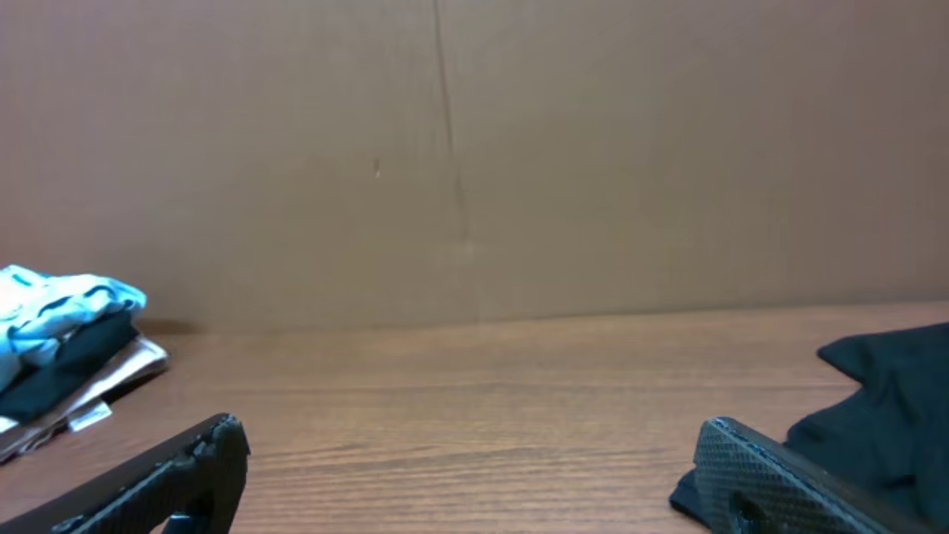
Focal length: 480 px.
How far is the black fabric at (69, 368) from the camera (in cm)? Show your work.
Physical span ≈ 4.4 cm
Endpoints: (56, 353), (82, 384)
Span in pixels = sqrt((82 - 56)^2 + (384 - 353)^2) = 40 px
Distance = focal length * physical span / span in pixels = 480 * 4.4 / 40 = 52.8 cm
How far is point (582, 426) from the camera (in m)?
0.432
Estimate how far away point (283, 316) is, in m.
0.723
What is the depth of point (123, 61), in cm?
60.2
